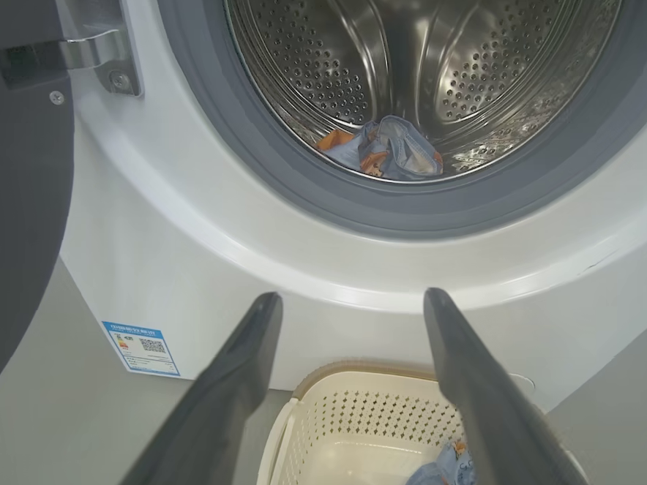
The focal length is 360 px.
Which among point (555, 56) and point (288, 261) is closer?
point (288, 261)

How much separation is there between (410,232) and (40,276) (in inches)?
10.22

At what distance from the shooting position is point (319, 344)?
403mm

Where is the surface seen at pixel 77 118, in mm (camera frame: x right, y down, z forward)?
(-162, -82, 251)

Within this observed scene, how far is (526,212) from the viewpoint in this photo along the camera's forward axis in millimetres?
283

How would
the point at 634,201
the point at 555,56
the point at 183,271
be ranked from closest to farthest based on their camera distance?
the point at 634,201 < the point at 183,271 < the point at 555,56

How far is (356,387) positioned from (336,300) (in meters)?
0.128

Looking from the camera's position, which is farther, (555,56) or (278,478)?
(555,56)

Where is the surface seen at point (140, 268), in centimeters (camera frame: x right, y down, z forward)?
(-16.4, 2.3, 34.5)

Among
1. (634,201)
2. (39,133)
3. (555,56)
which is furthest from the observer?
(555,56)

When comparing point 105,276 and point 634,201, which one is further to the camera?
point 105,276

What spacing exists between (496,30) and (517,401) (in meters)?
0.530

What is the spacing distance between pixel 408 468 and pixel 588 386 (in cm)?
32.7

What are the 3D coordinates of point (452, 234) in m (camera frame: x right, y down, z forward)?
(0.112, -0.007, 0.307)

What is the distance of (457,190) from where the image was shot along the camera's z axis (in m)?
0.299

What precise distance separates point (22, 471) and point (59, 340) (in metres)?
0.167

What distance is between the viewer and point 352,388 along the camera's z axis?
0.417 metres

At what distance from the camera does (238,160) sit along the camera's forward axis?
0.273 metres

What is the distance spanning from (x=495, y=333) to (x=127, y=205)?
1.177 feet

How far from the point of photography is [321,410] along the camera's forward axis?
42.4 cm

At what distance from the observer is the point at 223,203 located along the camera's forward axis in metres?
0.300

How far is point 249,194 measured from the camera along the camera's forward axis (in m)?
0.293

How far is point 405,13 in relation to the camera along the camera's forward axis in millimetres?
450
